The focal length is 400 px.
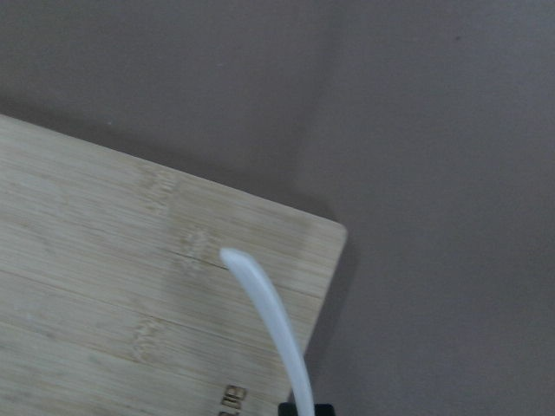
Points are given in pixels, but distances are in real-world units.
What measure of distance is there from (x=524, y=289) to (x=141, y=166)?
0.631ft

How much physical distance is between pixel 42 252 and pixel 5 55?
0.302ft

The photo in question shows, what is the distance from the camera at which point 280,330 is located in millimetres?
184

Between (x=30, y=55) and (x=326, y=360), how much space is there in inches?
7.93

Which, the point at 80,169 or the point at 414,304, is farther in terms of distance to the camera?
the point at 414,304

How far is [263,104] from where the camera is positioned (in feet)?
0.620

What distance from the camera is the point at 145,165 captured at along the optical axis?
0.177 m

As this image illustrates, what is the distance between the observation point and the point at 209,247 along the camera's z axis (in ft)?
0.596

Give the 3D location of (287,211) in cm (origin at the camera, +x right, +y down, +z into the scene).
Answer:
(0.4, 0.1, 18.2)

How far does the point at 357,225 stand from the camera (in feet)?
0.644

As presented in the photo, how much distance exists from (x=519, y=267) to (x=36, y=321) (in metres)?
0.229

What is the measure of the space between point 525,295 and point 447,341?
4.5 cm

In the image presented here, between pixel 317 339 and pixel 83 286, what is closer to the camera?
pixel 83 286

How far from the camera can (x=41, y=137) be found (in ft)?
0.571

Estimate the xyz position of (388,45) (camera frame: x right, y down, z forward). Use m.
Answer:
(0.052, -0.077, 0.188)

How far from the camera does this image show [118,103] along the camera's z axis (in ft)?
0.611

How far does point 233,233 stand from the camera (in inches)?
7.15

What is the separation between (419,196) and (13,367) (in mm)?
205

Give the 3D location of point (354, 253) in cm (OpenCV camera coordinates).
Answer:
(3.7, 2.1, 19.8)

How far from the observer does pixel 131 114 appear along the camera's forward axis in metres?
0.187

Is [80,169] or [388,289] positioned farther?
[388,289]
